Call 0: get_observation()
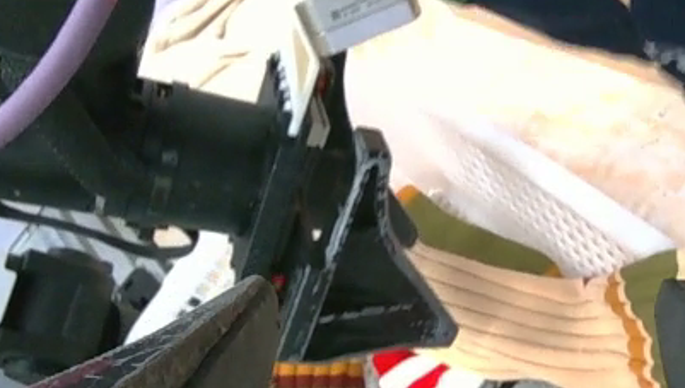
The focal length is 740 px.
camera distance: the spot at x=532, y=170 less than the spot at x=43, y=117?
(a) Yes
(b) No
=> (b)
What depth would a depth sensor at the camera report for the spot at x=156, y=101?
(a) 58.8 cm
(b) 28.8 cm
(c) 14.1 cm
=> (b)
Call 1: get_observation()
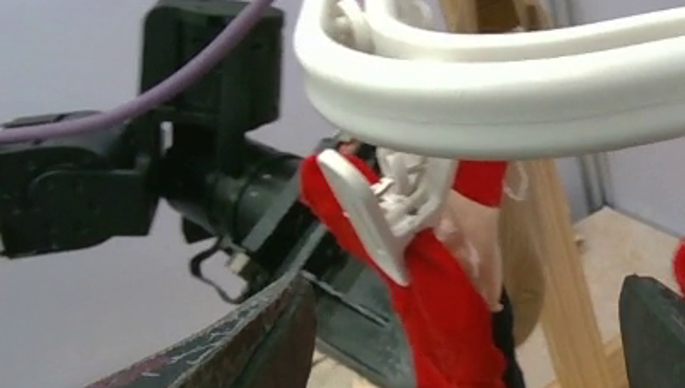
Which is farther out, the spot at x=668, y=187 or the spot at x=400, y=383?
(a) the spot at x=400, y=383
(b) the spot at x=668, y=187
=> (b)
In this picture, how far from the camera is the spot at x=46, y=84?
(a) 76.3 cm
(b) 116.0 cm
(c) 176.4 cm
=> (a)
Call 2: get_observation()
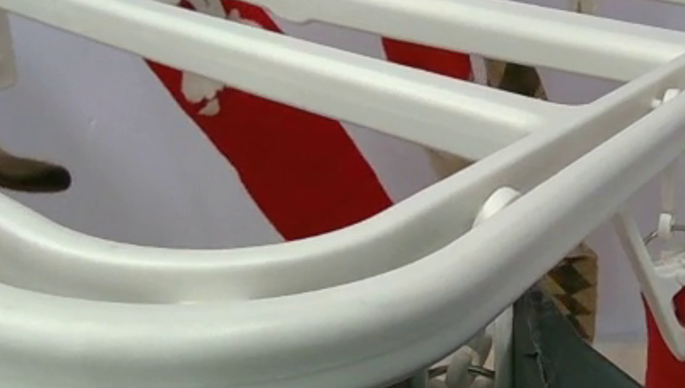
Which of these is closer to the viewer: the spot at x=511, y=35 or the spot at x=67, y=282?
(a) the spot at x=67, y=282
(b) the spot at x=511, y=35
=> (a)
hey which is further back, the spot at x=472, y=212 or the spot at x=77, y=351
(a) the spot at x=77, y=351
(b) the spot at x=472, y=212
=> (b)
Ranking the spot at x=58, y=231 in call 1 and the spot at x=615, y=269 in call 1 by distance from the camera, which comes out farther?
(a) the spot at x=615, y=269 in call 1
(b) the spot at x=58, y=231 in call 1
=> (a)
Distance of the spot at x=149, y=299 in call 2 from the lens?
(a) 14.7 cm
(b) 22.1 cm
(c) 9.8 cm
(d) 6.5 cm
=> (c)
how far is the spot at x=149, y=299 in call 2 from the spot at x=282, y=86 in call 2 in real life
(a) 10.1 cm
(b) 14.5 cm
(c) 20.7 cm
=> (a)
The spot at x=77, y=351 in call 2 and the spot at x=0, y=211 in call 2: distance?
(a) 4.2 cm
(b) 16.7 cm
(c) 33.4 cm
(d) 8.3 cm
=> (a)
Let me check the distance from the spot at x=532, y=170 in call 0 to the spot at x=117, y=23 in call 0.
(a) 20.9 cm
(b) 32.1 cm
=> (a)
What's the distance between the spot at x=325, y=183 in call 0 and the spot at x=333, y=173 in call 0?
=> 0.5 cm.
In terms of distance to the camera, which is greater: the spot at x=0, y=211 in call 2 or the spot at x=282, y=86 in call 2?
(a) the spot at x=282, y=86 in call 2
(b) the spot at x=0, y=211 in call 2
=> (a)
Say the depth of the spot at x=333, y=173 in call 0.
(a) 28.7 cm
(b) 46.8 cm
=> (a)
